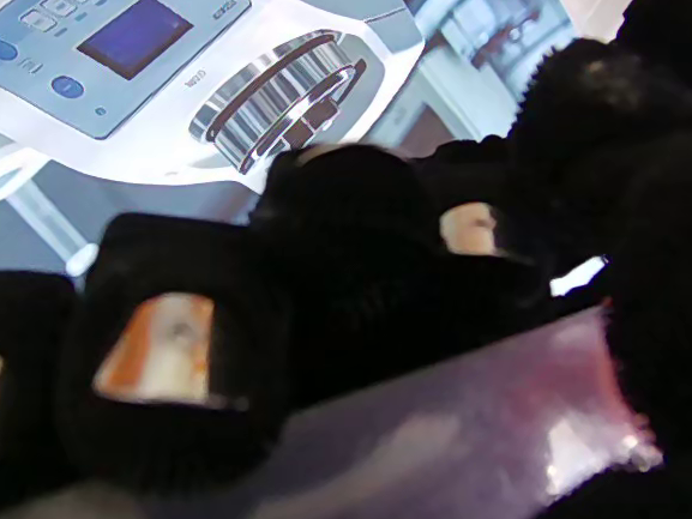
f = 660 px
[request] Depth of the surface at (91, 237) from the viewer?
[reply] 61.9 cm
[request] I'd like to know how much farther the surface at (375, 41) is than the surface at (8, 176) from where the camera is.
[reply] 42.7 cm
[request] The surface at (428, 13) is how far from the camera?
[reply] 113.6 cm
